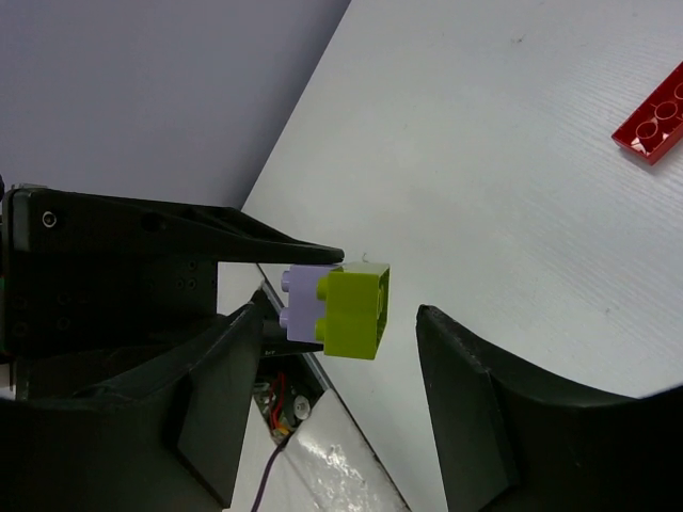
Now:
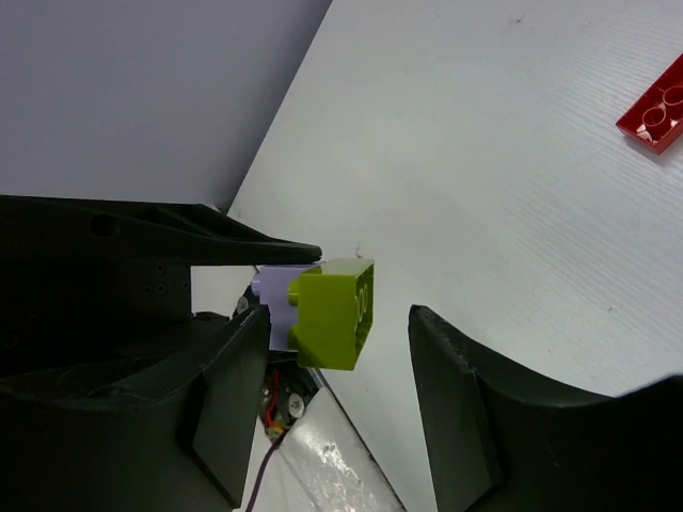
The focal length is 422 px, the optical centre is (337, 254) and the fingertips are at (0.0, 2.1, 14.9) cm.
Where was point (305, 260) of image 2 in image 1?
[329, 261]
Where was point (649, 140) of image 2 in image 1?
[642, 151]
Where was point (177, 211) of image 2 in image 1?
[211, 213]
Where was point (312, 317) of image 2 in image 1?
[338, 311]
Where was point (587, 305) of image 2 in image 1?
[585, 307]
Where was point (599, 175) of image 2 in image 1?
[596, 184]
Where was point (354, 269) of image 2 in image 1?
[376, 270]
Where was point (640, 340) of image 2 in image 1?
[636, 340]
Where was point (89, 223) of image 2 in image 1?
[139, 220]
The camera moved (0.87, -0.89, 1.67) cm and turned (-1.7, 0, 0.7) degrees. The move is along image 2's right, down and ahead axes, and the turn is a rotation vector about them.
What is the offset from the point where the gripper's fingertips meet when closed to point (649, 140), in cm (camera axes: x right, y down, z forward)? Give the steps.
In image 1: (642, 151)
Lens distortion: small
Corrected for the turn = (642, 151) rotated by (1.7, 0, -0.7) degrees = (643, 134)
Disparity in x = 643 - 649 = -6 px, too small to triangulate
Estimated depth ≈ 27.7 cm
Right of the camera ≈ 20.8 cm
Down from the camera ≈ -7.6 cm
Offset = (right, down, depth) - fingertips = (20.8, -7.6, 27.7) - (0.0, 2.1, 14.9) = (20.8, -9.7, 12.8) cm
Between the fingers? no
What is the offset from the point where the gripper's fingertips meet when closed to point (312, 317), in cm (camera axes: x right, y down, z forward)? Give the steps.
In image 1: (338, 311)
Lens distortion: small
Corrected for the turn = (338, 311) rotated by (1.7, 0, -0.7) degrees = (339, 298)
Disparity in x = 339 - 312 = 27 px
Pixels from centre = 339 - 337 = 2 px
Depth = (focal length × move right - pixels from centre × move ahead) / disparity = (422 × 0.87 - 2 × 1.67) / 27 = (367.14 - 3.34) / 27 = 363.8 / 27 = 13.5 cm
Right of the camera = (x - centre x) × depth / focal length = (312 - 337) × 13.5 / 422 = -0.8 cm
Down from the camera = (y - centre y) × depth / focal length = (317 - 254) × 13.5 / 422 = 2.0 cm
Offset = (right, down, depth) - fingertips = (-0.8, 2.0, 13.5) - (0.0, 2.1, 14.9) = (-0.8, -0.1, -1.4) cm
Between the fingers? maybe
